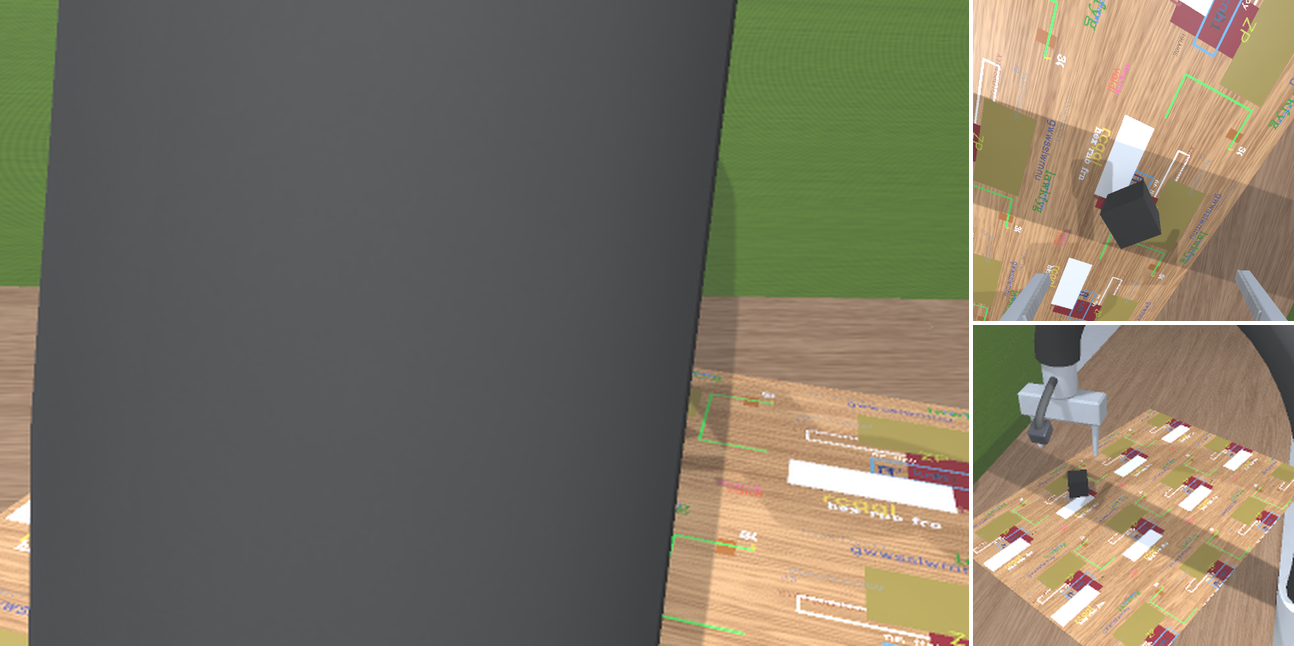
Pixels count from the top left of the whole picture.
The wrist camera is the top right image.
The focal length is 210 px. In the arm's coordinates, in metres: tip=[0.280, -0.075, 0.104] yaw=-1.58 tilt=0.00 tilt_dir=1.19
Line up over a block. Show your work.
Block: pixel (1131, 215)
Going straight down, the gripper lands at: (1145, 217)
Offset right in the image ≈ -0.010 m
Offset up in the image ≈ 0.003 m
Image right, in the arm's axes = (cos(yaw), sin(yaw)) = (cos(-1.58), sin(-1.58)) = (-0.009, -1.000)
Image up, in the arm's axes = (-sin(yaw), cos(yaw)) = (1.000, -0.009)
Move = offset right · image right + offset up · image up = -0.010 · (-0.009, -1.000) + 0.003 · (1.000, -0.009) = (0.003, 0.010) m
Target = tip + move = (0.280, -0.075) + (0.003, 0.010) = (0.283, -0.065) m
Distance to move = √(0.003² + 0.010²) = 0.010 m
Lined up to begin with (within 0.02 m)? 0.010 < 0.02, so yes
